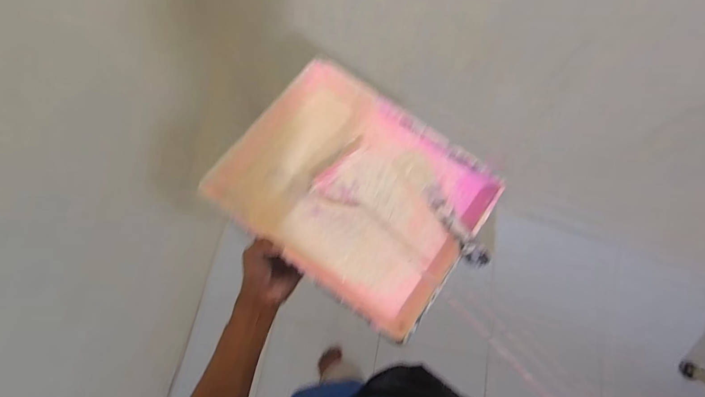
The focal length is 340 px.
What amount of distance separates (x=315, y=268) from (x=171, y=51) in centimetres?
78.7

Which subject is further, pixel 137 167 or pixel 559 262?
pixel 559 262

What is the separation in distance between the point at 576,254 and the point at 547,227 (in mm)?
155

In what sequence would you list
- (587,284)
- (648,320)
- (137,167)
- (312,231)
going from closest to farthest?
1. (312,231)
2. (137,167)
3. (648,320)
4. (587,284)

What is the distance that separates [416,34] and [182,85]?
0.667 m

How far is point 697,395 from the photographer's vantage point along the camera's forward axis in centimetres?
122.7

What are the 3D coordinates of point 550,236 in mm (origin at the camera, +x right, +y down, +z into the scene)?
(888, 171, 1539)

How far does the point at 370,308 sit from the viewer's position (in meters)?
0.466

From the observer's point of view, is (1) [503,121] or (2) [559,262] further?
(2) [559,262]

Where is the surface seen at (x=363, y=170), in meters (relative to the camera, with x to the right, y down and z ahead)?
(0.017, -0.044, 0.539)

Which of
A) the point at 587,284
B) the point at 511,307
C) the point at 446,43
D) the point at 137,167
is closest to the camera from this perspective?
the point at 446,43

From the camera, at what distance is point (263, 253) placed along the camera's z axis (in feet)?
1.497

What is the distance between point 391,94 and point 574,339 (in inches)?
51.26

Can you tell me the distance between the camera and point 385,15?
84.7 cm

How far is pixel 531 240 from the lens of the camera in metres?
1.591

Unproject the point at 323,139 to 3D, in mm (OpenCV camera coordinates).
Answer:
(-50, -100, 587)

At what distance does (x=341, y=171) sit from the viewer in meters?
0.536

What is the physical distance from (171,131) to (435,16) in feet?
2.555

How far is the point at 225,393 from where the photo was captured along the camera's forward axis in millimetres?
412

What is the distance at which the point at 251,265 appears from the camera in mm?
454

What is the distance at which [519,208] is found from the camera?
5.204 feet

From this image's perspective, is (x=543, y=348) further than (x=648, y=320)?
Yes

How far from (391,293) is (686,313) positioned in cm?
140.7
